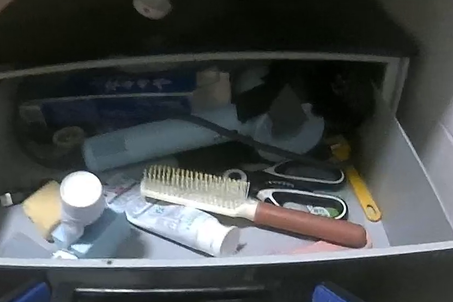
**Quick check: is the toothpaste tube less than 1 cm wide?
A. No
B. Yes**
A

**With the grey drawer at pixel (419, 176) as the goal, is the required motion of the hairbrush to the left or to the right in the image?
A. left
B. right**
B

**As the frame is displayed, does the toothpaste tube sit down or up from the grey drawer at pixel (419, 176)?
A. up
B. down**
B

**The grey drawer at pixel (419, 176) stays where it is. Does the toothpaste tube need to be moved left or right to reach it?
A. left
B. right**
B

**Please state how far the toothpaste tube at pixel (185, 228) has to travel left/right, up/down and forward/back, in directions relative to the camera, to get to the white-capped bottle at pixel (81, 198).
A. left 7.4 cm / down 2.6 cm / back 5.9 cm
B. left 7.4 cm / up 2.6 cm / back 5.9 cm
C. right 7.4 cm / up 2.6 cm / back 5.9 cm
D. right 7.4 cm / down 2.6 cm / back 5.9 cm**
B

